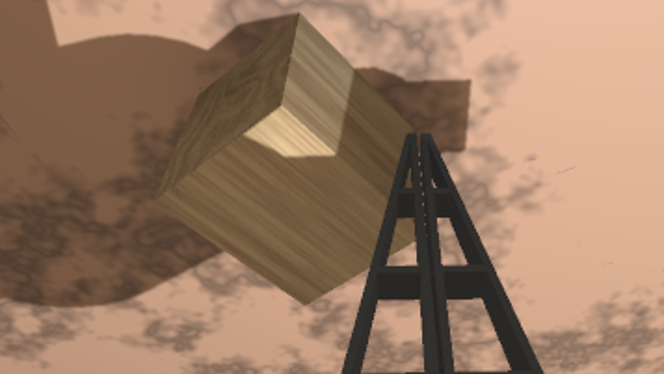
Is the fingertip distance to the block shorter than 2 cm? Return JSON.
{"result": false}

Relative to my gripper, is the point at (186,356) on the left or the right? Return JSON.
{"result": "left"}

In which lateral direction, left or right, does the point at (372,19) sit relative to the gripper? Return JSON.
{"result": "left"}

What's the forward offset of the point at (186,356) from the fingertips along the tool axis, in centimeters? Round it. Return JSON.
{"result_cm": 4}

